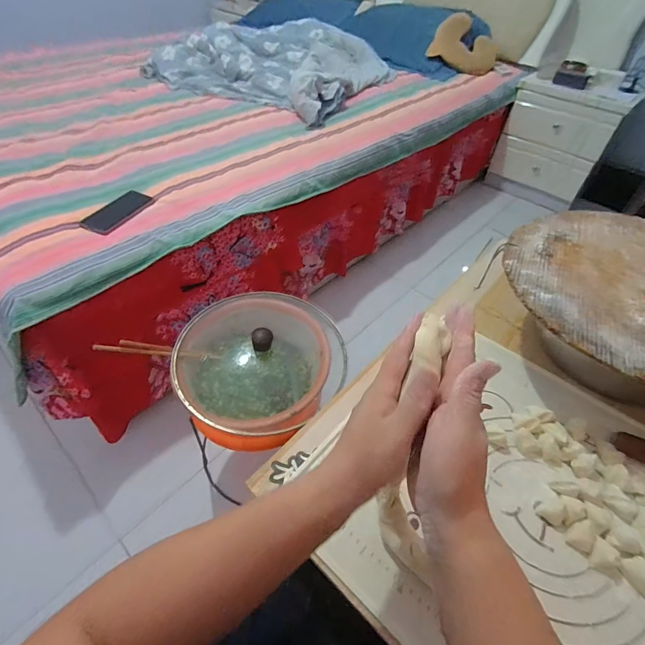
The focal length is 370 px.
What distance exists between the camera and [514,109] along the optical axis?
1744 mm

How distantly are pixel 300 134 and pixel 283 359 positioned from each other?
79.5 centimetres

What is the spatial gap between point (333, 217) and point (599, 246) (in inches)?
30.98

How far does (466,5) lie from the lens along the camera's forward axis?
6.385 feet

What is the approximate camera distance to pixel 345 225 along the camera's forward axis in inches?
49.71

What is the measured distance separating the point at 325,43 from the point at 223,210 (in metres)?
1.207

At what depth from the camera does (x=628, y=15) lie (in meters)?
1.585

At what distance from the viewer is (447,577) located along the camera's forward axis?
24.0 centimetres

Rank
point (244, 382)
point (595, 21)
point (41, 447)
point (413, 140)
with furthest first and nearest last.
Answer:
point (595, 21) → point (413, 140) → point (41, 447) → point (244, 382)

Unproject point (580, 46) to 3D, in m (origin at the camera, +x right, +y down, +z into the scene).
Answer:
(1.216, -1.299, 1.730)

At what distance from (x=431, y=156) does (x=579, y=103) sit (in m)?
0.769

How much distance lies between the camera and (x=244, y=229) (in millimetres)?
951

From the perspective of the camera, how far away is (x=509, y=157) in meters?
1.876

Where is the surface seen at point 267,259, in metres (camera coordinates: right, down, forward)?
(-0.160, -0.184, 1.067)

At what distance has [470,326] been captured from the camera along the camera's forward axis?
287 mm

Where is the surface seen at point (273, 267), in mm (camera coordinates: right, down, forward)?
(-147, -164, 1104)

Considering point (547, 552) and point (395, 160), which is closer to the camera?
point (547, 552)

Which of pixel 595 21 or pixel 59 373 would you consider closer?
pixel 59 373

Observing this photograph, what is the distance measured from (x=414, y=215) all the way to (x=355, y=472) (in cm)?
148.4

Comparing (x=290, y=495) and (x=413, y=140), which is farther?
(x=413, y=140)

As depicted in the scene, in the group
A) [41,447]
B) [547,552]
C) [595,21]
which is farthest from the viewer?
[595,21]

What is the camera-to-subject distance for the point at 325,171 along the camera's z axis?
3.496ft

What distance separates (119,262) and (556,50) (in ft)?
7.324
